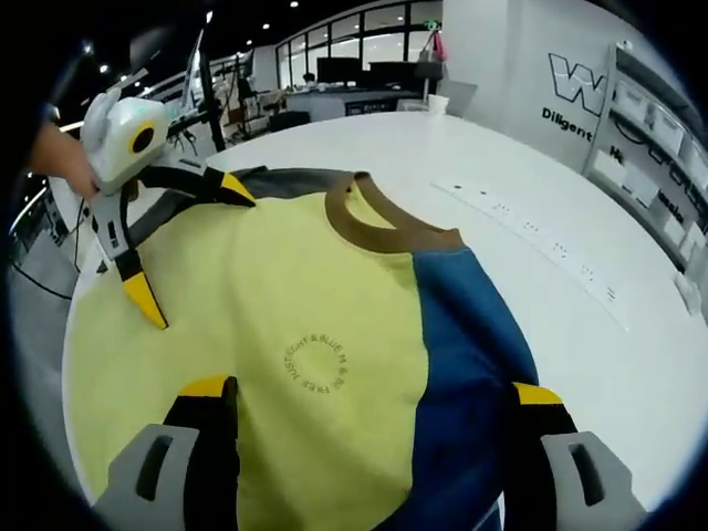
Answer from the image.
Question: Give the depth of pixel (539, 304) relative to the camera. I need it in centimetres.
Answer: About 14.6 centimetres

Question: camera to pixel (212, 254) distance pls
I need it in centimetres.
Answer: About 17.5 centimetres

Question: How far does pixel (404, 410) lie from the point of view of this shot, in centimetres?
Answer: About 9.9 centimetres

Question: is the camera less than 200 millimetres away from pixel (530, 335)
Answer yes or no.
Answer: Yes

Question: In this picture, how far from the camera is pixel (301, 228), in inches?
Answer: About 7.5 inches

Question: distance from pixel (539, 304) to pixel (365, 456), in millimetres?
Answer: About 160 millimetres

